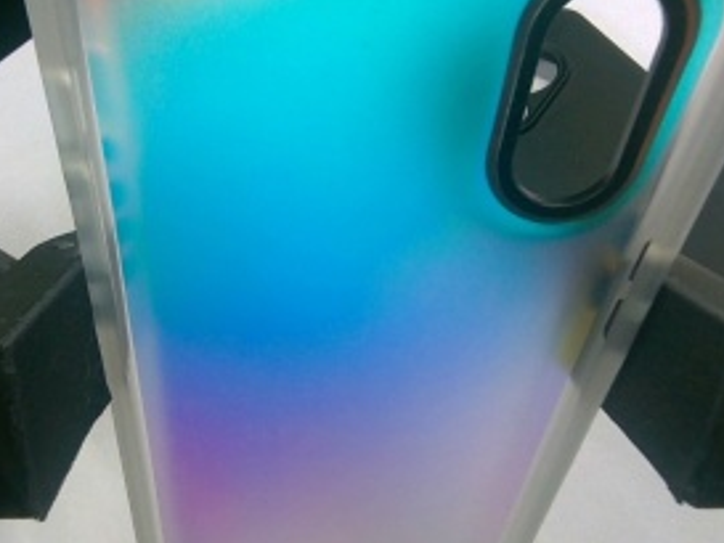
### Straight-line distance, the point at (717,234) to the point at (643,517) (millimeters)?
100

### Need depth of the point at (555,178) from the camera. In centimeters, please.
23.8

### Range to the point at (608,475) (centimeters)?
18.7

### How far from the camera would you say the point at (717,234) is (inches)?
8.3

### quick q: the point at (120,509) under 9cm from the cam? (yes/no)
No.

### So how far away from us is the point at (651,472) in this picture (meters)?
0.185

